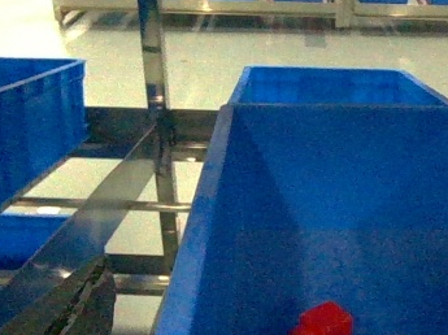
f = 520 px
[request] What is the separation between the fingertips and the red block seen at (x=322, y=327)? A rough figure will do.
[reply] About 38 cm
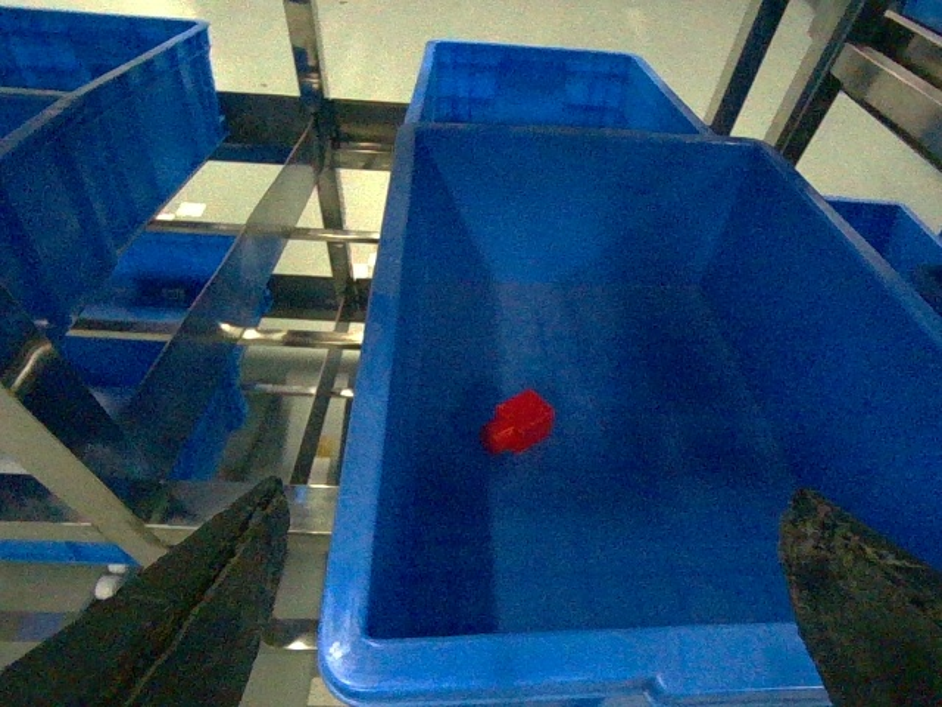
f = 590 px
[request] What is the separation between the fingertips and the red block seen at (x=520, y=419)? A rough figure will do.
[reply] About 37 cm
